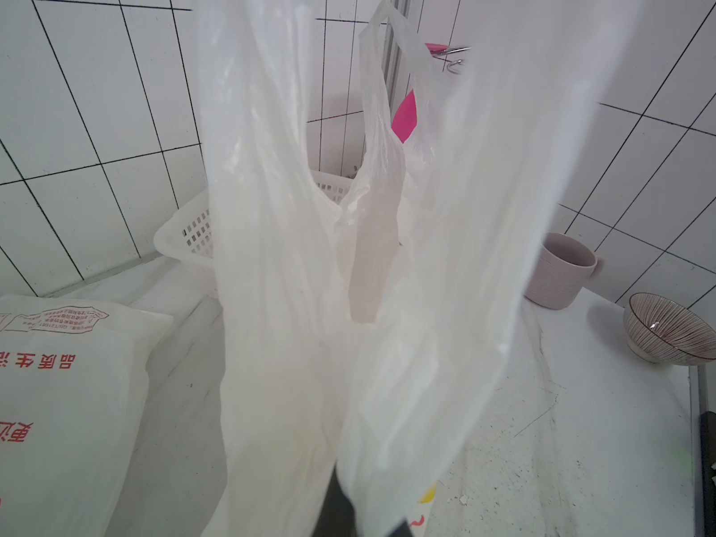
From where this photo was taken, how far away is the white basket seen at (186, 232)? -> approx. 15.1 inches
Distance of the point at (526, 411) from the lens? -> approx. 14.5 inches
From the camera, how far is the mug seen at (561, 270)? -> approx. 18.3 inches
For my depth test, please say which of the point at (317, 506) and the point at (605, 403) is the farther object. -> the point at (605, 403)
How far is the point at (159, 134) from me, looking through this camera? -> approx. 16.9 inches
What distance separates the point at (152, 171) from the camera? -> approx. 17.6 inches
